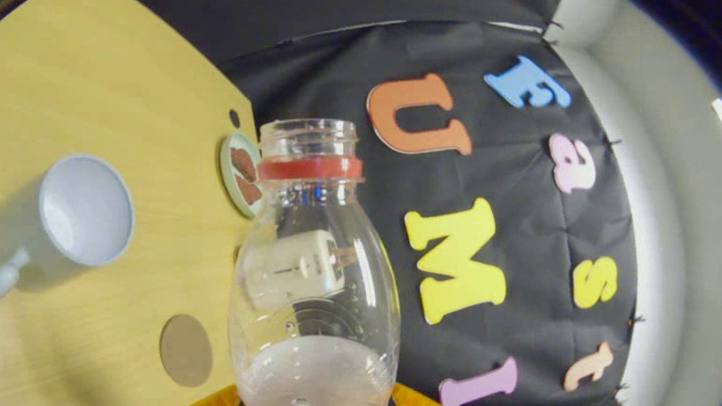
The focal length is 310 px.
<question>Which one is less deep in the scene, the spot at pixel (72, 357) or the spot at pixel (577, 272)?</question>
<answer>spot at pixel (72, 357)</answer>
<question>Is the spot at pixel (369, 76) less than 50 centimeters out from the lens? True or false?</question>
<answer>False.</answer>
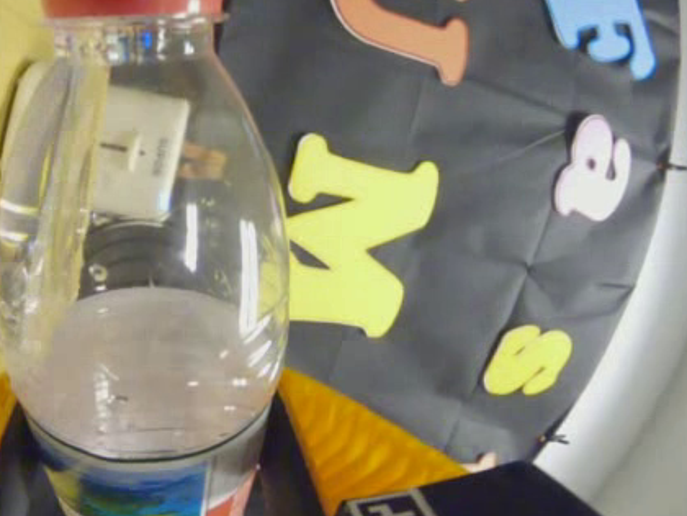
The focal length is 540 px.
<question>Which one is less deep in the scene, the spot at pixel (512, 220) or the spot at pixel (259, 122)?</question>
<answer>spot at pixel (259, 122)</answer>
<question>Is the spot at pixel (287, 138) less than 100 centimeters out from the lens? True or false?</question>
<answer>True.</answer>
